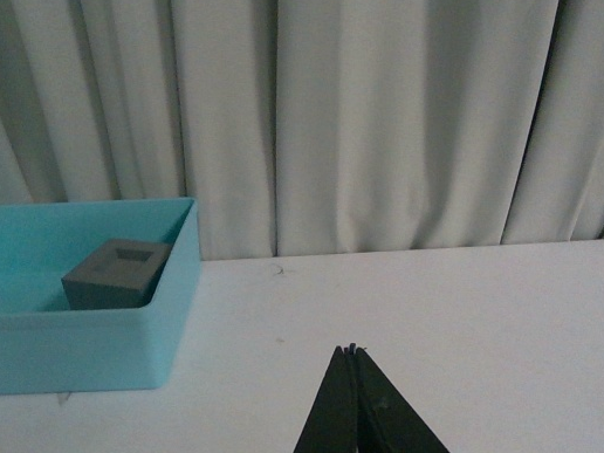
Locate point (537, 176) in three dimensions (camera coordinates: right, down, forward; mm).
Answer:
(307, -65, 613)

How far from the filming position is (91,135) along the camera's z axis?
0.557 m

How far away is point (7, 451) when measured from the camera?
1.242 feet

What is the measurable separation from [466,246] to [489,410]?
30.2 centimetres

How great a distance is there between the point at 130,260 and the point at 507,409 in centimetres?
40.7

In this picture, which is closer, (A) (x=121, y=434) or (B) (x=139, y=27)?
(A) (x=121, y=434)

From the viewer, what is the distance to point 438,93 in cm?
56.3

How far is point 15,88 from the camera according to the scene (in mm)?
541

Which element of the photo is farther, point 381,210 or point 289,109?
point 381,210

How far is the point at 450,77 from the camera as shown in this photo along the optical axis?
0.550m

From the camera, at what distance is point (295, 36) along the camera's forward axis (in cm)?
50.2

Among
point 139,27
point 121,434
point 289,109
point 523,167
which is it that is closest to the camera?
point 121,434

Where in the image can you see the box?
[47, 340]

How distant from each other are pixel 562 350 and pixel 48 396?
520 mm

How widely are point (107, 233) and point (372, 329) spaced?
35.8cm

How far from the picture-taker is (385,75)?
54.8cm

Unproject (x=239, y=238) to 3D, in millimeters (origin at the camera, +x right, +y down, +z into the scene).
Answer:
(-86, 17, 639)

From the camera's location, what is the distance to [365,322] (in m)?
0.529
